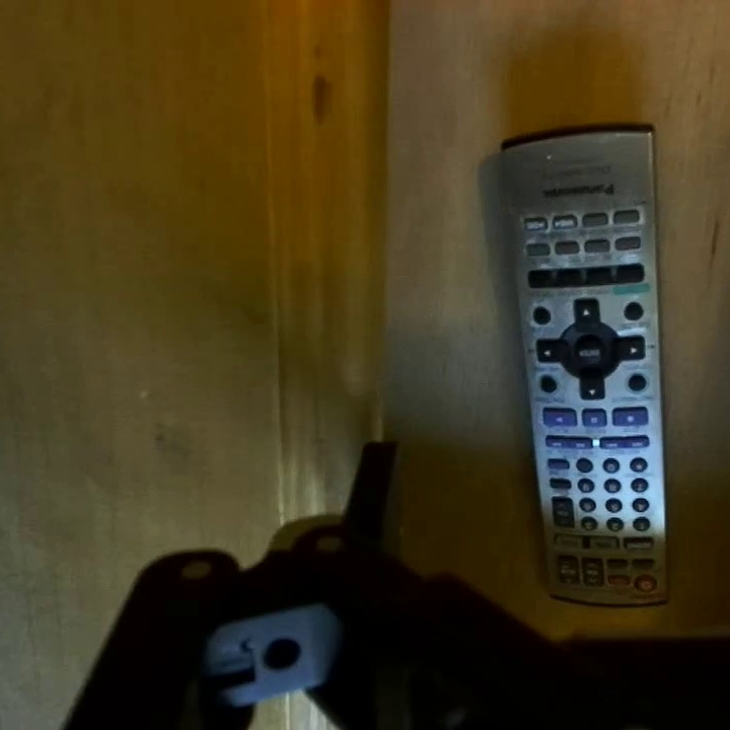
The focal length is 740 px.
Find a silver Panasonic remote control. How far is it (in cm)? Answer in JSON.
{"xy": [596, 405], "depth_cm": 27.6}
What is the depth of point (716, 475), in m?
0.296
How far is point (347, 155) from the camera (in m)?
0.139
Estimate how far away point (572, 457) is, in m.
0.288
